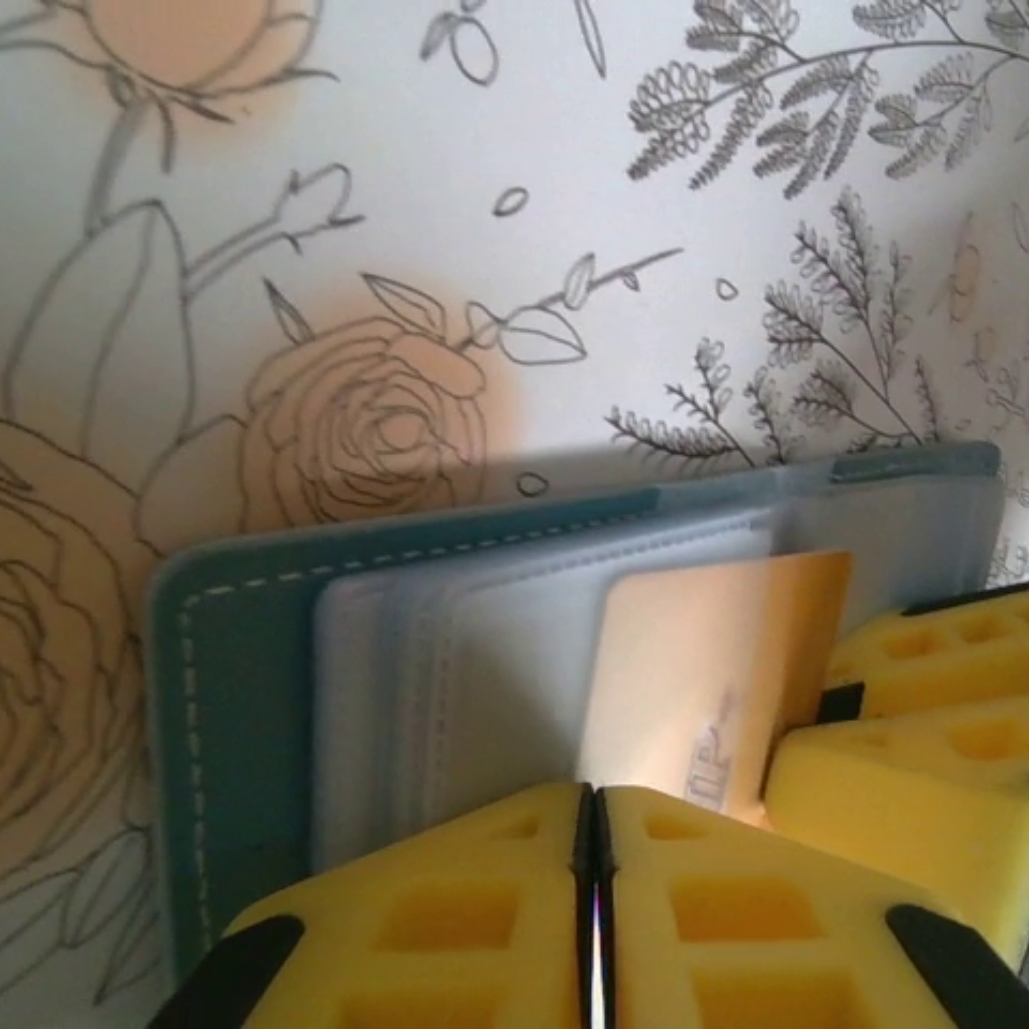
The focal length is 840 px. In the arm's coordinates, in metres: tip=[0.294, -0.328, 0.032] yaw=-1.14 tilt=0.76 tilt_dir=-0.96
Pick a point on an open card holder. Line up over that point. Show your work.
Open card holder: pixel (243, 684)
Where the gripper would land: (510, 762)
Gap right in the image ≈ -0.032 m
Gap up in the image ≈ 0.027 m
Image right, in the arm's axes = (cos(yaw), sin(yaw)) = (cos(-1.14), sin(-1.14)) = (0.418, -0.909)
Image up, in the arm's axes = (-sin(yaw), cos(yaw)) = (0.909, 0.418)
Move = gap right × image right + gap up × image up = -0.032 × (0.418, -0.909) + 0.027 × (0.909, 0.418) = (0.011, 0.040) m
Target = tip + move = (0.294, -0.328) + (0.011, 0.040) = (0.305, -0.288) m
Distance to move = √(0.011² + 0.040²) = 0.041 m
Lined up before the move (within 0.02 m)? 0.041 ≥ 0.02, so no
